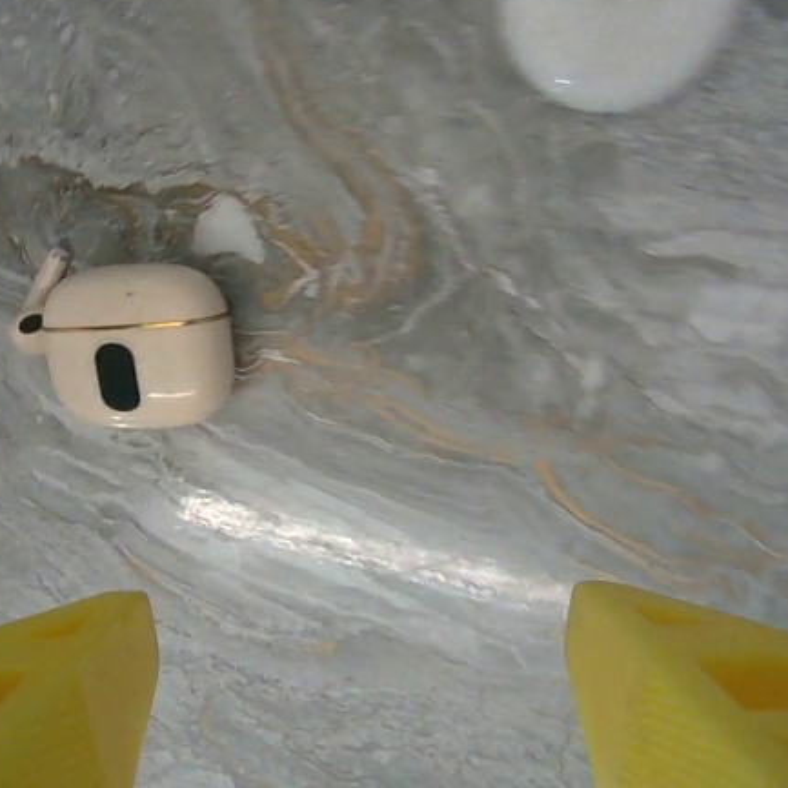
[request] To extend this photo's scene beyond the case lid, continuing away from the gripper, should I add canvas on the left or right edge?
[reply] Left.
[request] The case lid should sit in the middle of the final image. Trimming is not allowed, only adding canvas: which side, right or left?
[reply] Left.
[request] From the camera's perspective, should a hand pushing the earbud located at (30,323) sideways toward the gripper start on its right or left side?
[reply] Left.
